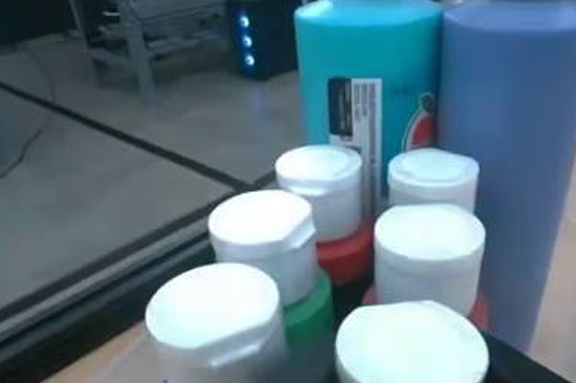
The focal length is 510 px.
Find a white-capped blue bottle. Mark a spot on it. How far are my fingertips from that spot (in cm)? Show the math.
Where the fingertips would meet: at (408, 354), depth ≈ 11.0 cm
White-capped blue bottle: at (369, 27), depth ≈ 15.1 cm
Ahead = object depth - fingertip depth = 15.1 - 11.0 = 4.1 cm
Right of the fingertips ≈ -0.8 cm
Down from the fingertips ≈ -9.0 cm
Straight-line distance = √(ahead² + right² + down²) = √(4.1² + (-0.8)² + (-9.0)²) = 9.9 cm
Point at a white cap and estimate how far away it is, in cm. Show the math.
Location: (432, 175)
Edges: (387, 174), (475, 181)
Size in pixels = √((475 - 387)² + (181 - 174)²) = 88 px
Actual size ≈ 2.5 cm
Depth = focal length · actual size / size in pixels = 510 · 2.5 / 88 = 14.5 cm
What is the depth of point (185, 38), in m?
3.298
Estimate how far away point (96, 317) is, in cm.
23.4
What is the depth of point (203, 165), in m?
2.376
